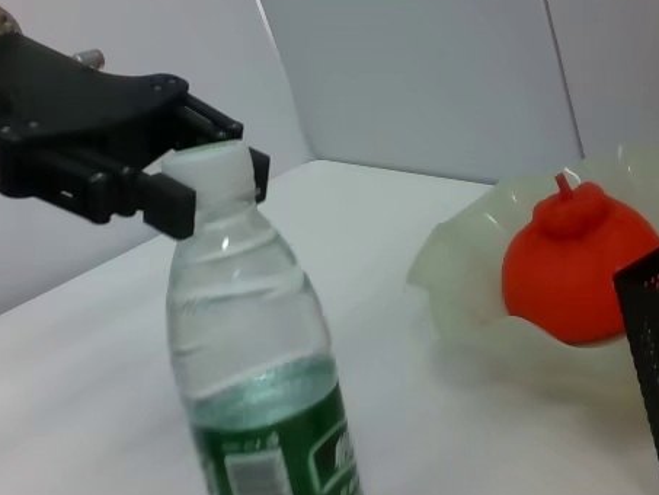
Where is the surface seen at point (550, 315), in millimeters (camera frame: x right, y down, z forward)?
(113, 35, 454)

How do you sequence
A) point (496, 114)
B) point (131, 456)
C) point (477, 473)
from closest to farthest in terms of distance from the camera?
point (477, 473), point (131, 456), point (496, 114)

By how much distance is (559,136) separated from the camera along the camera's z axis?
63.4 centimetres

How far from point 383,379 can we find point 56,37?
500 mm

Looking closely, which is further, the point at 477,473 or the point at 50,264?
the point at 50,264

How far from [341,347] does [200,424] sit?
9.99 inches

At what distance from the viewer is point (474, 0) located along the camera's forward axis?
63.8 centimetres

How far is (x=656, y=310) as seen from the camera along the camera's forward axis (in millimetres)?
283

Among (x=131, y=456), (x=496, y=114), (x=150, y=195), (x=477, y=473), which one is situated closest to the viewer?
(x=150, y=195)

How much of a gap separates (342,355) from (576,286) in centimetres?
15.8

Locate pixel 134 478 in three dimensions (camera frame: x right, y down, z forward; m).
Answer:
(-0.108, 0.128, 0.495)

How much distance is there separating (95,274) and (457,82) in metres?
0.395

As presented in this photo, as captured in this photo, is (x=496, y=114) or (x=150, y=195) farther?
(x=496, y=114)

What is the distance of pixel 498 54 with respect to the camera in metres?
0.645

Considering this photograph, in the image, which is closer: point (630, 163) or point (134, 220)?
point (630, 163)

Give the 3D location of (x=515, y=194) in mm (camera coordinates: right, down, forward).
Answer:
(115, -33, 546)

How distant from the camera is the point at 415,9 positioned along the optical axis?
2.293 feet

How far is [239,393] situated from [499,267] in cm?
25.8

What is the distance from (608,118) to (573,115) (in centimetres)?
3.0

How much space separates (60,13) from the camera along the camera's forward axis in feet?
2.659

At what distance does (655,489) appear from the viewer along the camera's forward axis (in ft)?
1.178

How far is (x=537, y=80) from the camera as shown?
2.051 ft

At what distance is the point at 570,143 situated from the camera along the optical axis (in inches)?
24.69
